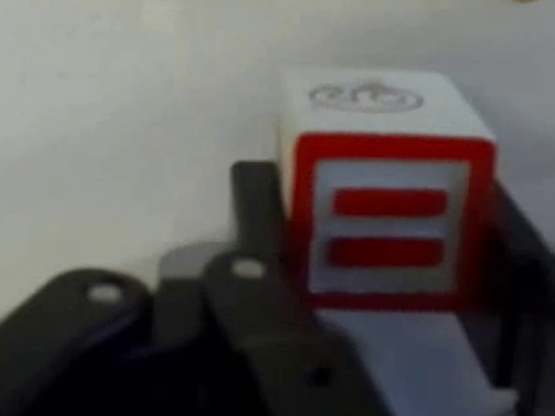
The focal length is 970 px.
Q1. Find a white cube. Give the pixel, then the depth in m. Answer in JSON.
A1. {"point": [370, 104], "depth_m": 0.16}

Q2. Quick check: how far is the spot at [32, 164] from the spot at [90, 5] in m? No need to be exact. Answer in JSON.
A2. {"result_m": 0.04}

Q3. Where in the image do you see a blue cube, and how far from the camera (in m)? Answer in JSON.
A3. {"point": null, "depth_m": null}

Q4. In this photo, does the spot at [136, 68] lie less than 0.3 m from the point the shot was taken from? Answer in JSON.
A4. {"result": true}

